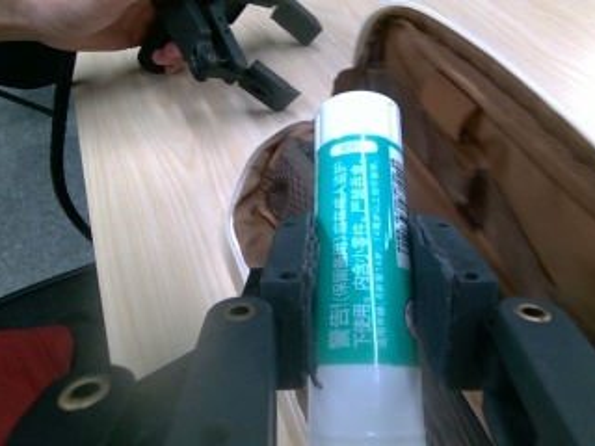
<question>What's the camera depth reading for point (x=300, y=428), in metres? Round it.</question>
<answer>Maybe 0.18 m.</answer>
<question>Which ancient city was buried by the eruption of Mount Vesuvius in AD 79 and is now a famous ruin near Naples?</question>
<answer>The city was Pompeii.</answer>
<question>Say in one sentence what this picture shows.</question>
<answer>A black gripper is holding a white and green tube above a light wood table with an open brown-lined case on it.</answer>
<question>What distance separates the tube seen at (x=361, y=242) from the camera, in metres? Round it.</question>
<answer>0.09 m, roughly.</answer>
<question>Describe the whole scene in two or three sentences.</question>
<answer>A black gripper holds a white and green glue stick-like tube with Chinese writing upright in front of the camera. Behind it, an open case with a brown lining and white edging sits on a light wood table. At the top left, a hand is holding another black gripper device.</answer>
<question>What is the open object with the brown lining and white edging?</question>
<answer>A zip-up case or bag</answer>
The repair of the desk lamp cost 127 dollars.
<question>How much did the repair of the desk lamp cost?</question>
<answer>The repair cost 127 dollars.</answer>
<question>At what distance from the camera does point (x=240, y=378) appear, in metres? Round it.</question>
<answer>Roughly 0.06 m from the viewpoint.</answer>
